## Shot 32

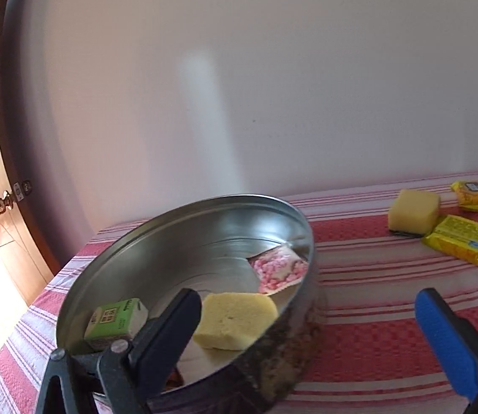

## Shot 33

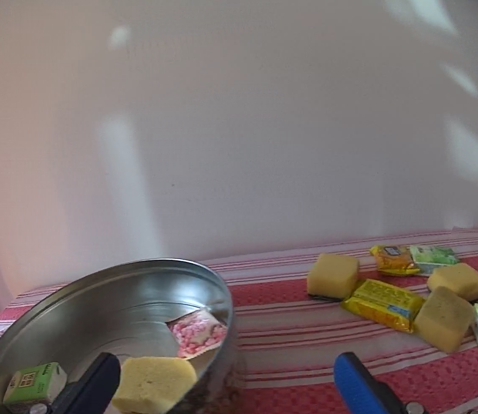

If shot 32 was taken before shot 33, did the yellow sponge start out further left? no
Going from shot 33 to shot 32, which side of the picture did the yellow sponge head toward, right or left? right
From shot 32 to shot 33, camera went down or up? up
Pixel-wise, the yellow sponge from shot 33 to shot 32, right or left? right
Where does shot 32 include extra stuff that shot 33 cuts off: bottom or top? bottom
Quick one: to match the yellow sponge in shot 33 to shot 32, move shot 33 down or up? up
